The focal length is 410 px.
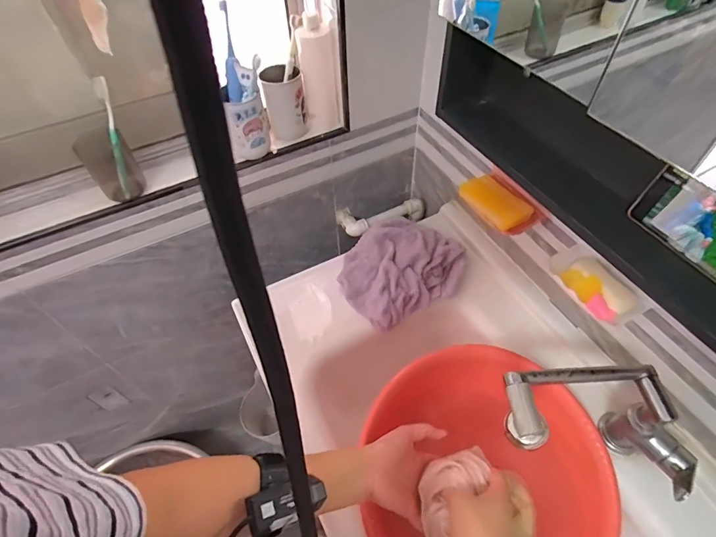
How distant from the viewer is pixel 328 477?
1.535ft

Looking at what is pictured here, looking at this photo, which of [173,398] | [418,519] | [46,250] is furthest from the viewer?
[173,398]

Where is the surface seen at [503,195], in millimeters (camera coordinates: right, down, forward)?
(245, -124, 694)

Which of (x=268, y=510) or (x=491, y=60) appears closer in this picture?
(x=268, y=510)

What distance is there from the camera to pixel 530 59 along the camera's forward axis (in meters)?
1.004

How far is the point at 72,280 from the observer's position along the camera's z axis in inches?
31.15

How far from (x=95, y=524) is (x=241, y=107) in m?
0.647

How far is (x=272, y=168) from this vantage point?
839mm

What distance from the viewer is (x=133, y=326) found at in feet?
3.137

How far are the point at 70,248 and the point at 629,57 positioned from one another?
5.011ft

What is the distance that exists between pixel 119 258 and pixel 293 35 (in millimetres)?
546

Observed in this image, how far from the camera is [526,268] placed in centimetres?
78.0

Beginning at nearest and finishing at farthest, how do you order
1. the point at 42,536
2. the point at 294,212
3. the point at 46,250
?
1. the point at 42,536
2. the point at 46,250
3. the point at 294,212

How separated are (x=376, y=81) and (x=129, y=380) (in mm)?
968

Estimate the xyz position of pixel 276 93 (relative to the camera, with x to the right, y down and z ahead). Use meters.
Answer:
(-0.154, -0.332, 0.776)

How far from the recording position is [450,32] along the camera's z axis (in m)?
0.572

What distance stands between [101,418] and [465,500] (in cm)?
110.8

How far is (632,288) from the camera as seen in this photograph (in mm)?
561

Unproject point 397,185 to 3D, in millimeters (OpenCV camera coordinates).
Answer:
(103, -216, 1064)

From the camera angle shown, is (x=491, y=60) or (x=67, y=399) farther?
(x=67, y=399)

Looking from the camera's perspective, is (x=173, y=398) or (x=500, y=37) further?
(x=173, y=398)

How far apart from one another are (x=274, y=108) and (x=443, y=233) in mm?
428

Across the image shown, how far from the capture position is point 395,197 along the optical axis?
109.7 centimetres
